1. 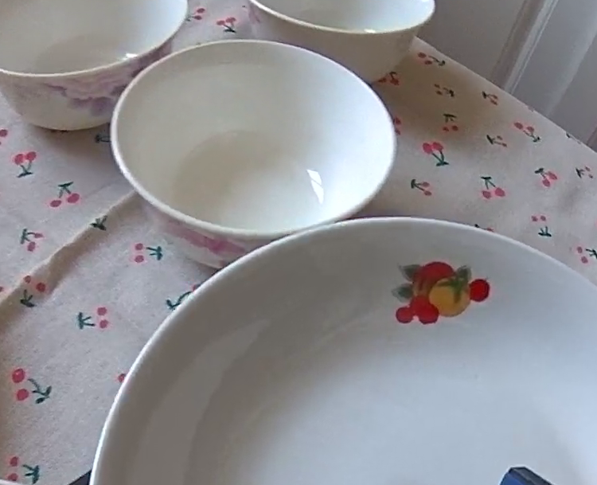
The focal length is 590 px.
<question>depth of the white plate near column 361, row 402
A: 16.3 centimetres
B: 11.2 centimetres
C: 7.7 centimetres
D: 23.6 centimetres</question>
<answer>A</answer>
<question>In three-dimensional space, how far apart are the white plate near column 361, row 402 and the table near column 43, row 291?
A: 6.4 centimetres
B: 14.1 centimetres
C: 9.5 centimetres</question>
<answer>B</answer>
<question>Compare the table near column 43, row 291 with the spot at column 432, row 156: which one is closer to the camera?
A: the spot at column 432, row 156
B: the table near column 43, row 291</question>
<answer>B</answer>
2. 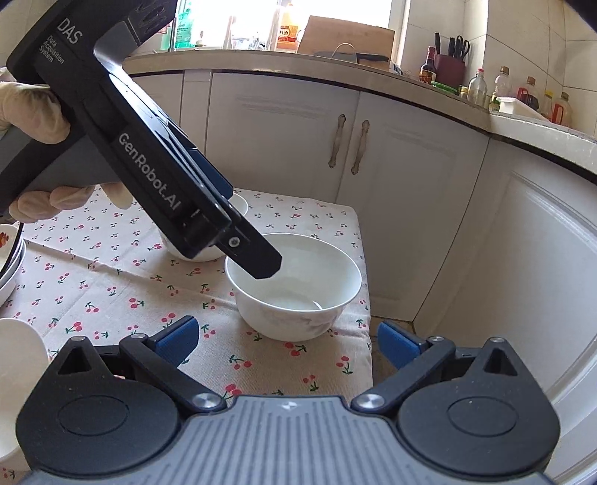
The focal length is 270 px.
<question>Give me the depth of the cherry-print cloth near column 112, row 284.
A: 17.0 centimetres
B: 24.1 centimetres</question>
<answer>B</answer>
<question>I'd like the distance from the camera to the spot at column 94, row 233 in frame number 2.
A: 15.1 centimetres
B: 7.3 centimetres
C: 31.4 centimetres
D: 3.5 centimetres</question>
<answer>C</answer>
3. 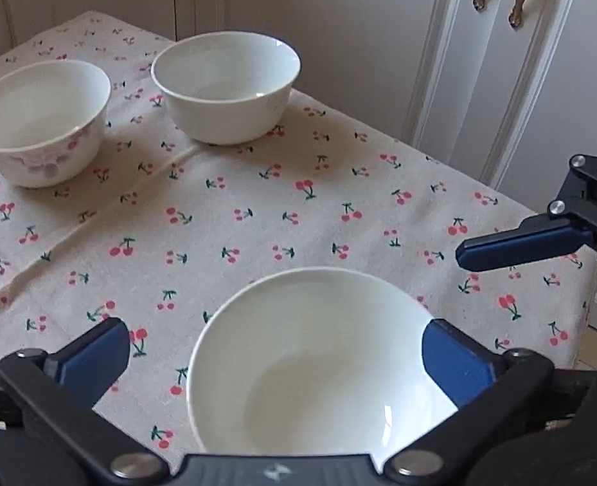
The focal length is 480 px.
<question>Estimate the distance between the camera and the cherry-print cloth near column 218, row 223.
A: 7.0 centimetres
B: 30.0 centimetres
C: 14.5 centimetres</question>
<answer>B</answer>
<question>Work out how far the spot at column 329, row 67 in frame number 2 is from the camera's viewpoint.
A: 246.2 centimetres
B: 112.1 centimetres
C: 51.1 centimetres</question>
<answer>C</answer>
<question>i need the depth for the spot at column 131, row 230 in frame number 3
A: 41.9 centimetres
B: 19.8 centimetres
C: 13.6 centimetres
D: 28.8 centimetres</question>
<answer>D</answer>
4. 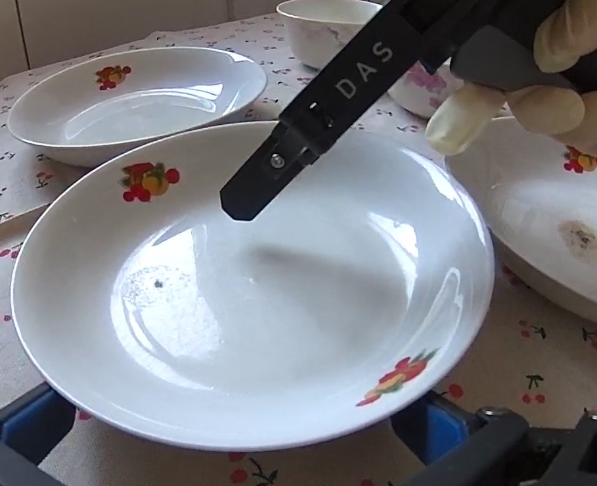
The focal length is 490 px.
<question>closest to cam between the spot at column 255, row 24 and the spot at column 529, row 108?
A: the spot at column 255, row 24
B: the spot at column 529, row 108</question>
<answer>B</answer>
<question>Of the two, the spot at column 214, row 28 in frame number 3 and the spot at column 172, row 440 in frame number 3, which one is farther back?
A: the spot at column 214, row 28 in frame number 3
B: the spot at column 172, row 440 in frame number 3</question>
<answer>A</answer>
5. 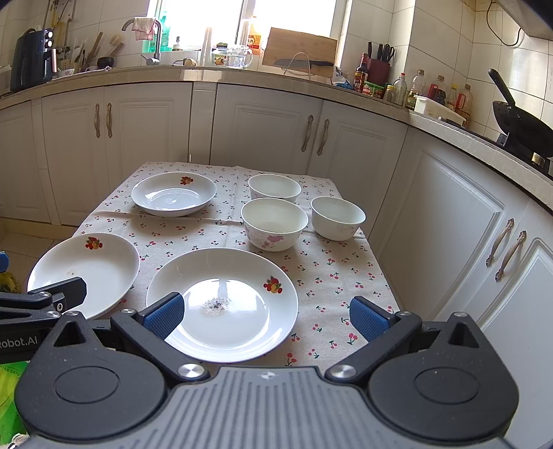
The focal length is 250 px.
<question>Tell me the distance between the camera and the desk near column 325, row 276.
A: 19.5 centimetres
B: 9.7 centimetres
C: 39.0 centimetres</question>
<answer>C</answer>
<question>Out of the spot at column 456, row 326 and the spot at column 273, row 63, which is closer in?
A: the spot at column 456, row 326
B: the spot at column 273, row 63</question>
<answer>A</answer>
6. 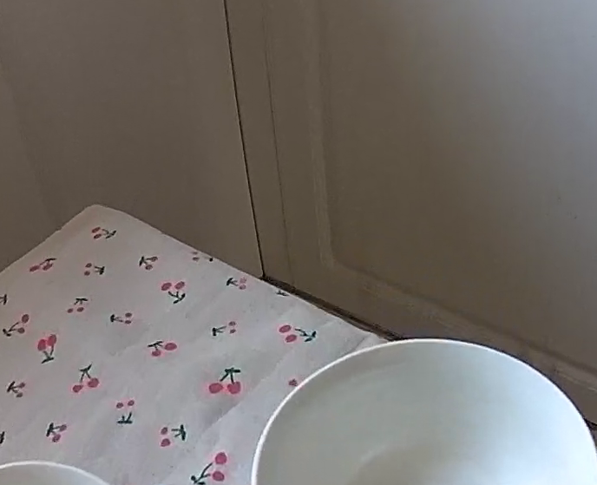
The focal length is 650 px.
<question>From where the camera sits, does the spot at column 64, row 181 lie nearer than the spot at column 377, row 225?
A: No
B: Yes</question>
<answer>B</answer>
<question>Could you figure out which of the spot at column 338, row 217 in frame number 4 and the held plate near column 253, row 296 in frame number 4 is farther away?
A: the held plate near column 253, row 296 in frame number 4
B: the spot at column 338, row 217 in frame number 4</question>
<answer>B</answer>
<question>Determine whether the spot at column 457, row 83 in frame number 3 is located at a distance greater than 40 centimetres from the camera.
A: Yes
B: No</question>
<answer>A</answer>
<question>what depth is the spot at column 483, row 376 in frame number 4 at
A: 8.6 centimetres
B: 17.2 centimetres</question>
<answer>B</answer>
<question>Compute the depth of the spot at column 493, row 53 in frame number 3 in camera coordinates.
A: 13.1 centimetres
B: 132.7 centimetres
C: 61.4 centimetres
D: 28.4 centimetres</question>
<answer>C</answer>
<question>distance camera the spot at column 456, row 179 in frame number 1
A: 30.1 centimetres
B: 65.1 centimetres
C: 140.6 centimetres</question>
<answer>A</answer>
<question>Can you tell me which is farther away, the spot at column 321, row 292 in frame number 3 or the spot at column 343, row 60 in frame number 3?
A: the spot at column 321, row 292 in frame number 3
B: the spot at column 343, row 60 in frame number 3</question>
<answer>B</answer>
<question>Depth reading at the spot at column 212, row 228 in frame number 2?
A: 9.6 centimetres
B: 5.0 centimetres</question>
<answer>A</answer>
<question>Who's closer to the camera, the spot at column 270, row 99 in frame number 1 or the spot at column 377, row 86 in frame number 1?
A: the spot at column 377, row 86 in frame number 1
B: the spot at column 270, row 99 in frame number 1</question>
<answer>B</answer>
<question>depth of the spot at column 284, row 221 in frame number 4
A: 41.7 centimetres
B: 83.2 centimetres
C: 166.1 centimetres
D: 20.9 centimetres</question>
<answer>D</answer>
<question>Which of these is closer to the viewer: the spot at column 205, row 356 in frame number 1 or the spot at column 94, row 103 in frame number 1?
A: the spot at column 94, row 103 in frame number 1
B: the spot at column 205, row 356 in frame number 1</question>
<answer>B</answer>
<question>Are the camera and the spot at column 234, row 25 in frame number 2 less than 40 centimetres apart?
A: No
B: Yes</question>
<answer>A</answer>
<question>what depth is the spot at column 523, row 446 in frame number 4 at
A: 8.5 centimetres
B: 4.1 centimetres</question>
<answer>A</answer>
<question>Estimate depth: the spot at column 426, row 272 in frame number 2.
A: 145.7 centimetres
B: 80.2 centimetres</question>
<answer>B</answer>
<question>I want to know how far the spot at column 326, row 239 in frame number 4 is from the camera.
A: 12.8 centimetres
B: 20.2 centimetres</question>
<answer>B</answer>
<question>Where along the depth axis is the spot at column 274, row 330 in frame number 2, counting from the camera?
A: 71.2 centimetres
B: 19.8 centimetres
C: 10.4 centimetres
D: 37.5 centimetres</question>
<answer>B</answer>
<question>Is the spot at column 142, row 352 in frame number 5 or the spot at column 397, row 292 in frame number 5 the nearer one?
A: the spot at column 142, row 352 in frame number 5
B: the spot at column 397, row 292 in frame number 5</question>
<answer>A</answer>
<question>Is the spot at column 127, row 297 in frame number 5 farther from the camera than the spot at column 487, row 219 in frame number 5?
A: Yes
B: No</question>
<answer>B</answer>
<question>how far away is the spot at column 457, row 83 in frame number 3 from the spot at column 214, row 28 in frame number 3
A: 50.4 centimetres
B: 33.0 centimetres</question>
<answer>A</answer>
